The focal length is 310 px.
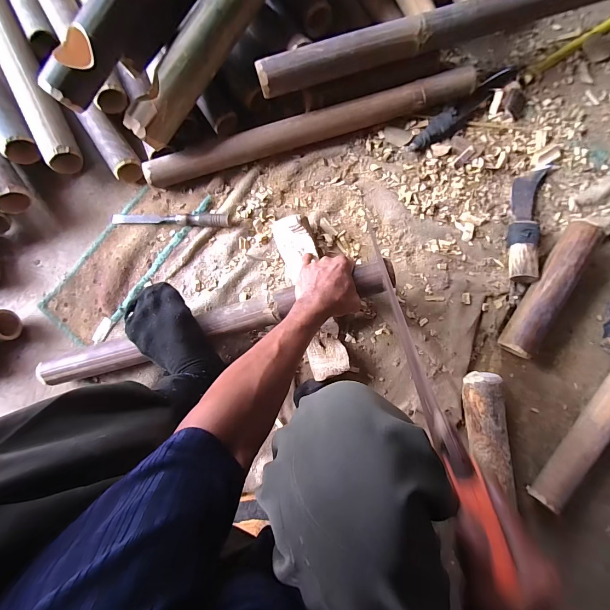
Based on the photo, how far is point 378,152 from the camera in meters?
0.620

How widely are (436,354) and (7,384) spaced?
0.838m

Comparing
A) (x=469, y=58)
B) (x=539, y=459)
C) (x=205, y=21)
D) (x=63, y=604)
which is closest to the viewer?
(x=63, y=604)

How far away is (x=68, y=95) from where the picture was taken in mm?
466

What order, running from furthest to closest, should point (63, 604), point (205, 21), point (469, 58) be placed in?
point (469, 58) → point (205, 21) → point (63, 604)

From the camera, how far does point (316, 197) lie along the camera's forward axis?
618mm

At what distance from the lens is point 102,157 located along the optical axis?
0.611 m

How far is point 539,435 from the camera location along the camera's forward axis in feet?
1.862

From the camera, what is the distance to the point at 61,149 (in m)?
0.570

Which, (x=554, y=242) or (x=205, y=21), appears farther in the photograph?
(x=554, y=242)

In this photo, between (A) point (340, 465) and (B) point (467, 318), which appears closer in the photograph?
(A) point (340, 465)

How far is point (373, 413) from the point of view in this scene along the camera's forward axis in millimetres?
193

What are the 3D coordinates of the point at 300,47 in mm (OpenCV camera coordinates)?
(-8, -442, 527)

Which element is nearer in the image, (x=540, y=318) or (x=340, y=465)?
(x=340, y=465)

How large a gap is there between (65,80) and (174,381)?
47.6cm

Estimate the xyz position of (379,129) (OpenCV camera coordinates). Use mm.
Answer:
(149, -352, 616)

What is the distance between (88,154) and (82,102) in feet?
0.555

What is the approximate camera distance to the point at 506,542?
0.886 feet

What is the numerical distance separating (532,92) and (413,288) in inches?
18.39

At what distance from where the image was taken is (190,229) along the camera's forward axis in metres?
0.623

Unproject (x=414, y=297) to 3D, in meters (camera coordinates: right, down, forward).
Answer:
(0.214, -0.015, 0.598)

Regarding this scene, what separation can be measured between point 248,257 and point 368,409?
18.76 inches

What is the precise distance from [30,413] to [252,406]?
190 millimetres
